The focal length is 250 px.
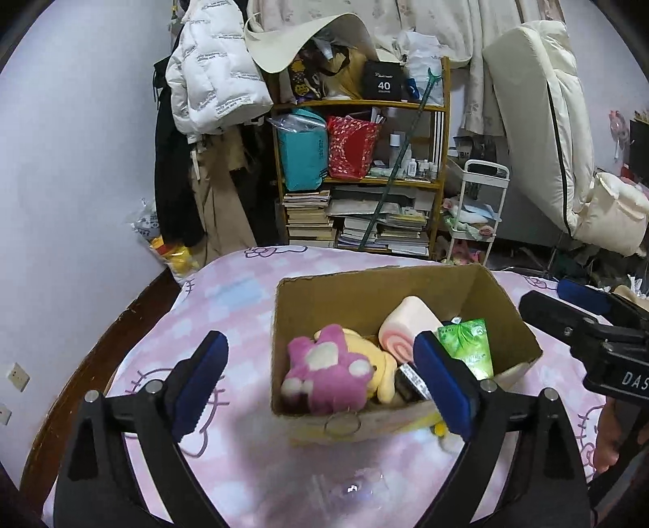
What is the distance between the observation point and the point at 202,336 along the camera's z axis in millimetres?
339

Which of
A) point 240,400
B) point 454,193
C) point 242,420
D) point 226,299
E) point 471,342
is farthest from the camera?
point 454,193

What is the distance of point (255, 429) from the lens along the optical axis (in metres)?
0.22

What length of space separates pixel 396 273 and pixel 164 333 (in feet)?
1.21

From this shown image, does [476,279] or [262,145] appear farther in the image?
[262,145]

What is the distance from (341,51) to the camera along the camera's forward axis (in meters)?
0.70

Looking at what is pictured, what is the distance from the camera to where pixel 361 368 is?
6.94 inches

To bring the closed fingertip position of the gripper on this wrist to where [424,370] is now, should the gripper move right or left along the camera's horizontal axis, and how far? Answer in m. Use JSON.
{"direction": "right", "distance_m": 0.045}

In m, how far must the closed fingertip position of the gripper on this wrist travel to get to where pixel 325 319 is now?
0.16

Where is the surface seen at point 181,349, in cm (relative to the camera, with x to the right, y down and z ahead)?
(-20.8, 12.6, 31.8)

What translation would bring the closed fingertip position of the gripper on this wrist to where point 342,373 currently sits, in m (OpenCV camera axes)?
(0.016, 0.045, 0.041)

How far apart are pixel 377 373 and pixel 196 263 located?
3.288 feet

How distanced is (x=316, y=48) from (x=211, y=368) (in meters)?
1.01

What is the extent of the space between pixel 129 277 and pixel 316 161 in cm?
95.4

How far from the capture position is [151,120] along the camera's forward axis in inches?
31.21

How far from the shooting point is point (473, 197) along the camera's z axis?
3.100 feet

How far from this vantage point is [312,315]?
0.28 meters

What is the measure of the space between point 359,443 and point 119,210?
111.7 centimetres

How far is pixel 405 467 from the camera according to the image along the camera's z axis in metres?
0.18

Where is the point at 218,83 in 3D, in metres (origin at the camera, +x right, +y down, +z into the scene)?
(-0.288, -0.508, 0.520)

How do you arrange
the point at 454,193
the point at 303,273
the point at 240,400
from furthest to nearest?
the point at 454,193 → the point at 303,273 → the point at 240,400

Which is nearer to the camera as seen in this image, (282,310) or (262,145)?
(282,310)

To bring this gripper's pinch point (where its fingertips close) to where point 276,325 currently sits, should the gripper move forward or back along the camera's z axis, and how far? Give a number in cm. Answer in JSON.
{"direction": "forward", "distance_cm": 7.0}

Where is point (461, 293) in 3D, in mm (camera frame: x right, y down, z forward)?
(179, 36, 283)

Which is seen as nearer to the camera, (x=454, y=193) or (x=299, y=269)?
(x=299, y=269)

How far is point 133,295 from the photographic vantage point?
36.08 inches

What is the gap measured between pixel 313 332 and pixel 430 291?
0.491 feet
